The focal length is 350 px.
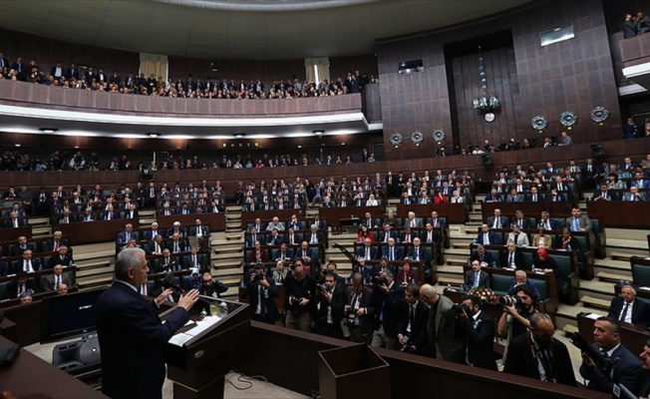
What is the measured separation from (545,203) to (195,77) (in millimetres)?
14425

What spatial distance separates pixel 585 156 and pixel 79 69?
17467 mm

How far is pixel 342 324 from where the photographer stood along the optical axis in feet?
13.6

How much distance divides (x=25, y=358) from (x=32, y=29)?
15.4 m

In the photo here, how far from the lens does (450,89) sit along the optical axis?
1441 cm

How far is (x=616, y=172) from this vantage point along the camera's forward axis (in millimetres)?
8172

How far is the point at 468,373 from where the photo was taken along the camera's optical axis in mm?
2092

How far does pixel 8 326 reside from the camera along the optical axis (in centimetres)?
304

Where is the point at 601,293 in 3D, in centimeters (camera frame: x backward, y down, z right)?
(-473, 127, 374)

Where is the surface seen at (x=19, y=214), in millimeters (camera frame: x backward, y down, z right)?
(-8211, 363, -7177)

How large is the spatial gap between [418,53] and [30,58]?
578 inches

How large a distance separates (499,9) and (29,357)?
15540 millimetres

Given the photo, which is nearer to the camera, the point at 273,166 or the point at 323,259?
the point at 323,259

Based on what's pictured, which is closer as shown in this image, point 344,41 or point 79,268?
point 79,268

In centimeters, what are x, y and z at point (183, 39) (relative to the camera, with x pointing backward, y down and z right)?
(-1393, -638, -562)

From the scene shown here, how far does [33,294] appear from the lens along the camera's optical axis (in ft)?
16.4

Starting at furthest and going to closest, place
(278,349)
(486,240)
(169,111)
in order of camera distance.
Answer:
1. (169,111)
2. (486,240)
3. (278,349)

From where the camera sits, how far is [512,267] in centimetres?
527

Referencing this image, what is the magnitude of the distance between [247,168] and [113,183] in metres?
4.43

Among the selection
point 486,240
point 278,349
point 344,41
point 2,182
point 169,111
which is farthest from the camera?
point 344,41

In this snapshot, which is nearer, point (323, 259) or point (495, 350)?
point (495, 350)

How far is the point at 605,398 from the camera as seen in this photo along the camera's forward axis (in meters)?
1.72

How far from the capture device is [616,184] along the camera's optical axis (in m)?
7.19
